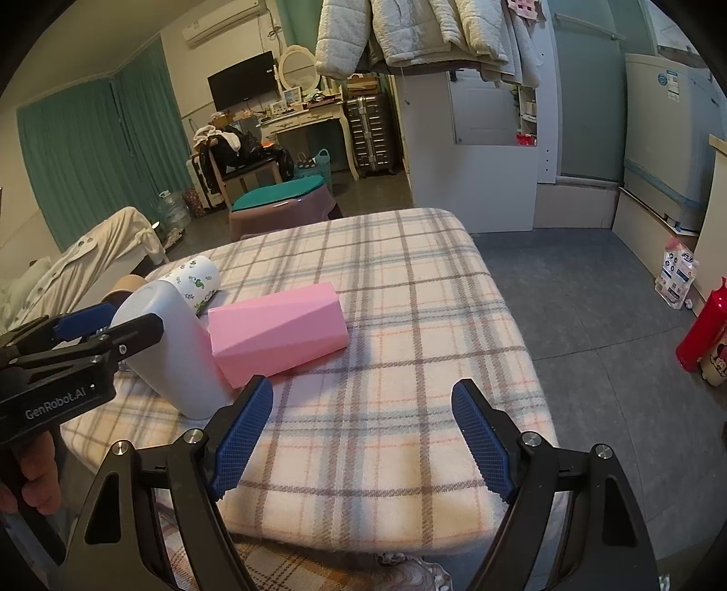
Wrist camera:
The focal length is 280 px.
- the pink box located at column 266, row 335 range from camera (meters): 0.179
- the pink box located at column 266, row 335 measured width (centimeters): 5.5
